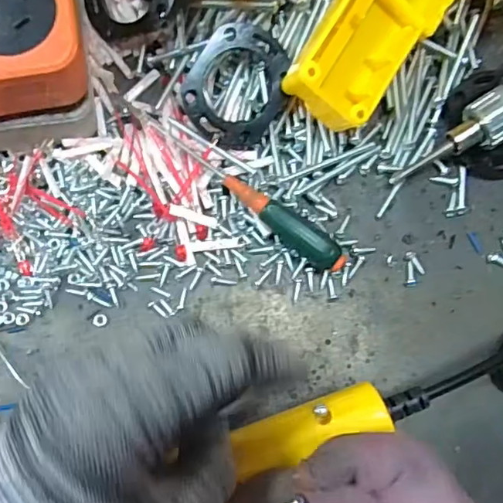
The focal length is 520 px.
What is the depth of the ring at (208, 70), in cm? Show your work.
Edge pixels: (270, 33), (204, 134)
Real size parallel to the image plane ~ 6.4 cm
Apparent size = sqrt((270 - 204)**2 + (134 - 33)**2) = 121 px
Depth = focal length * real size / apparent size = 520 * 6.4 / 121 = 27.5 cm
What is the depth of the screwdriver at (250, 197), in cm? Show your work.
Edge pixels: (129, 104), (343, 267)
Real size parallel to the image plane ~ 14.5 cm
Apparent size = sqrt((343 - 129)**2 + (267 - 104)**2) = 269 px
Depth = focal length * real size / apparent size = 520 * 14.5 / 269 = 28.0 cm
